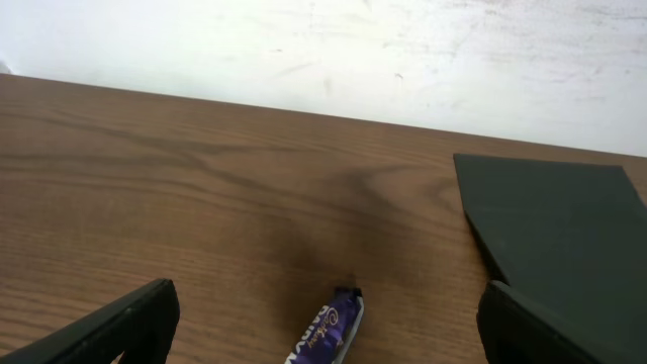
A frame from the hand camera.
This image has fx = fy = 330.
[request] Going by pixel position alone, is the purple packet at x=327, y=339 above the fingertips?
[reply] no
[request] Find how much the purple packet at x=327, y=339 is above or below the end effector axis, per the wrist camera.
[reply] down by 5.5 inches
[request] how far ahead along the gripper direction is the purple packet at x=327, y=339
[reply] 3.8 inches
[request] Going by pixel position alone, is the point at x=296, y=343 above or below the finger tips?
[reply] below
